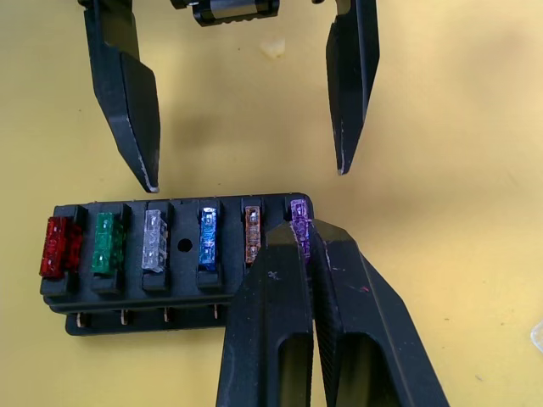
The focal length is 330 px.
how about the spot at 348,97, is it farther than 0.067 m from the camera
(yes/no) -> Yes.
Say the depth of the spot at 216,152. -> Maybe 14.9 cm.
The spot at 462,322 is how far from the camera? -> 12.5 cm.
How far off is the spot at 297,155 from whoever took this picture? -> 14.9 cm from the camera.
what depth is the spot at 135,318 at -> Roughly 11.5 cm.
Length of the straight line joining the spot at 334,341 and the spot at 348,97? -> My estimate is 8.4 cm.
